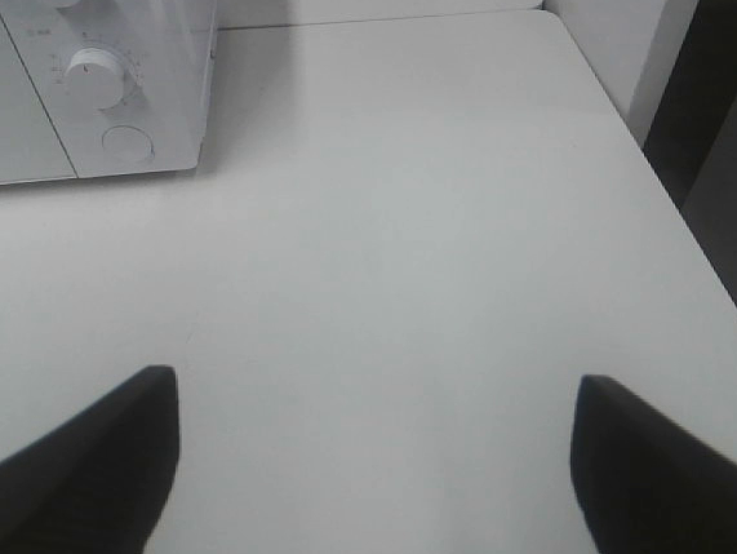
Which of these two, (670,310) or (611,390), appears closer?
(611,390)

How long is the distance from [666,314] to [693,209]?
3.152ft

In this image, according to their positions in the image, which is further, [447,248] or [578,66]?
[578,66]

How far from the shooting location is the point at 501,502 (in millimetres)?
340

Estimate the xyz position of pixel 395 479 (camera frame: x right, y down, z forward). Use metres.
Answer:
(0.015, 0.108, 0.351)

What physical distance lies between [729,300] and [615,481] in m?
0.376

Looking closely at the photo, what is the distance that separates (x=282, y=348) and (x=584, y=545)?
7.94 inches

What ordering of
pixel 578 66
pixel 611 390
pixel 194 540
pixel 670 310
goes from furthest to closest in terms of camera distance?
pixel 578 66
pixel 670 310
pixel 194 540
pixel 611 390

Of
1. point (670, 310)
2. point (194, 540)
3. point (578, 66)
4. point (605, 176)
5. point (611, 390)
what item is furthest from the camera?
point (578, 66)

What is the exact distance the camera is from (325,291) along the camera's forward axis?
0.438m

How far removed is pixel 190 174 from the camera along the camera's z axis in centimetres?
52.5

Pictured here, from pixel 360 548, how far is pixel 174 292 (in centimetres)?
21.1

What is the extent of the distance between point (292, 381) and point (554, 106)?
34.7cm

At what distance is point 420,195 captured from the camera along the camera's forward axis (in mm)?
498

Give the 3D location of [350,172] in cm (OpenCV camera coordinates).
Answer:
(-1.5, -8.5, 52.0)

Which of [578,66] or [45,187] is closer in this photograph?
[45,187]

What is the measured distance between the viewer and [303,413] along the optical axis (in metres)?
0.379

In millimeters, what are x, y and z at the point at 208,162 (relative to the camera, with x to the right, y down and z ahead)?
(-132, -95, 534)

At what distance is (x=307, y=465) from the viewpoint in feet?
1.178

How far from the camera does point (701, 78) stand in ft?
3.606

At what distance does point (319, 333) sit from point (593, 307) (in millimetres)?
179

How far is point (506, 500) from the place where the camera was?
341mm

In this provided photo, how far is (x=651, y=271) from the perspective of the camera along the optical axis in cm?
44.1
